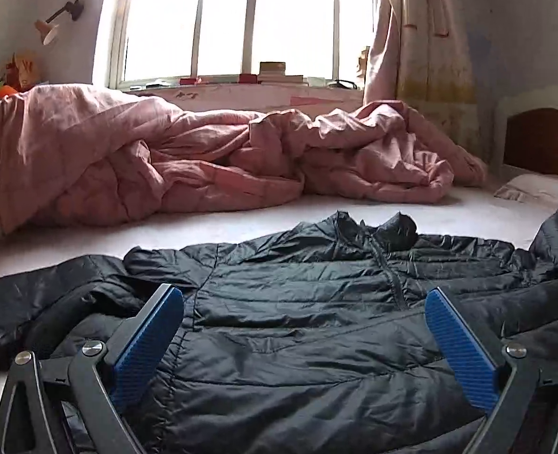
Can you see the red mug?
no
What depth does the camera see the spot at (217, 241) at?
0.441 metres
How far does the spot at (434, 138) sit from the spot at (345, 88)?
0.503 metres
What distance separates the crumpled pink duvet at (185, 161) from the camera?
0.556 metres
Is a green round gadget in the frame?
no
